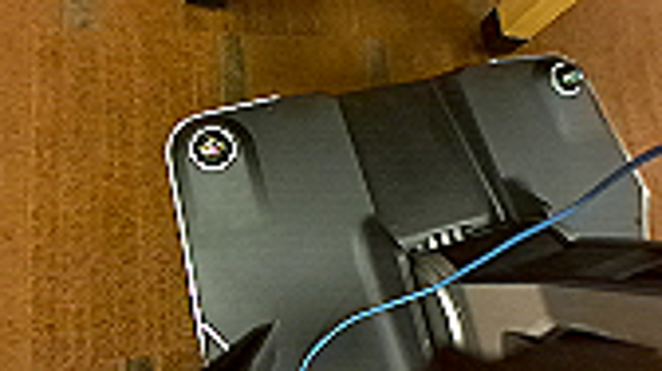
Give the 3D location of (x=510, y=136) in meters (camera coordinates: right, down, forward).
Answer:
(0.257, -0.071, 0.511)

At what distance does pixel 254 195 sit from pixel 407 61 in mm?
577

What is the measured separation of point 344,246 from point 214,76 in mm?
499

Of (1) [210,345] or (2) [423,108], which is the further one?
(2) [423,108]

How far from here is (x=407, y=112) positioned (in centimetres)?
53.8

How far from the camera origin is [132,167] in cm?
67.3

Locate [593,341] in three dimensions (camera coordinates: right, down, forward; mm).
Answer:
(172, 102, 234)

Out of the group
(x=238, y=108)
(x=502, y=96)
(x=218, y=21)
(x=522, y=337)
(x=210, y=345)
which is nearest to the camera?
(x=522, y=337)

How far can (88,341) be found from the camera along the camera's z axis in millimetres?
616

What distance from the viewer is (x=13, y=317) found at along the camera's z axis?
0.601 m

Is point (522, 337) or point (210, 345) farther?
point (210, 345)

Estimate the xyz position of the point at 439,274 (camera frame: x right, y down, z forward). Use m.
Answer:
(0.107, 0.087, 0.352)

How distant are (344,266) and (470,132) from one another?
27.3cm

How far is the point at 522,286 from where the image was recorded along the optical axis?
27.6 cm

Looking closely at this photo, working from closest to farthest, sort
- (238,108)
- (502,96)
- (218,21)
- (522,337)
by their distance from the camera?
1. (522,337)
2. (238,108)
3. (502,96)
4. (218,21)

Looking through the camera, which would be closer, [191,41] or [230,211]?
[230,211]

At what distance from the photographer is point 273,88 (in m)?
0.754

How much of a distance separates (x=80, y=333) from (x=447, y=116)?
710 millimetres

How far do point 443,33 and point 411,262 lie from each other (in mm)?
689

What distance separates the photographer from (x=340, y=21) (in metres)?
0.817

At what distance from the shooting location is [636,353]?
0.558 ft

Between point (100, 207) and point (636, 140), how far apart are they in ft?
4.174

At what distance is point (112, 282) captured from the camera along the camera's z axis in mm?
637
